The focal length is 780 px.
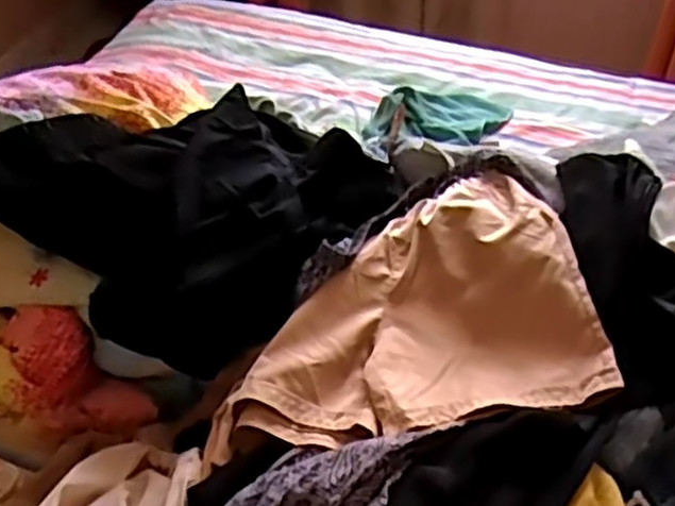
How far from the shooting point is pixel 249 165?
91.7 cm

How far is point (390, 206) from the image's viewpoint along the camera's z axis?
96.0cm

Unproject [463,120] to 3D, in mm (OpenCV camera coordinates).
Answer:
(230, -241, 1412)

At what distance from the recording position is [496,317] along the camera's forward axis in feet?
2.67

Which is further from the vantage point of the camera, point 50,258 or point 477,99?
point 477,99

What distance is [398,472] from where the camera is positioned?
2.275ft

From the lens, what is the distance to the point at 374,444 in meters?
0.71

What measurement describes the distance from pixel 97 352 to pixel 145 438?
0.382ft

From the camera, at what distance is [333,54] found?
1.63 metres

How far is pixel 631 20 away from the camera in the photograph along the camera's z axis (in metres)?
2.13

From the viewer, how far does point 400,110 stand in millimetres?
1409

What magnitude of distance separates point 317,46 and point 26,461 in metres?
1.03

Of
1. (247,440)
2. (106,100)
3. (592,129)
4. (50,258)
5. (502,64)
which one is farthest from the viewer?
(502,64)

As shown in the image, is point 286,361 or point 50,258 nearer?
point 286,361

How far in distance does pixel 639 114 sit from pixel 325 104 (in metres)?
0.58

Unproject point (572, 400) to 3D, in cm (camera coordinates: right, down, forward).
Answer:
(22.2, 13.9, 73.4)

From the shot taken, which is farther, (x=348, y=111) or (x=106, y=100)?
(x=348, y=111)

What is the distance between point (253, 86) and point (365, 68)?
0.24m

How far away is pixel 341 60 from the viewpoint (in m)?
1.63

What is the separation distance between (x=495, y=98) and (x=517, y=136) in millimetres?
133

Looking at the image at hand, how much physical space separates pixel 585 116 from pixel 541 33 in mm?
901

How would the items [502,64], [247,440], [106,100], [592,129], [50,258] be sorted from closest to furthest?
1. [247,440]
2. [50,258]
3. [106,100]
4. [592,129]
5. [502,64]

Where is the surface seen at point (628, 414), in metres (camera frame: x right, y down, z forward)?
(0.277, 0.153, 0.737)
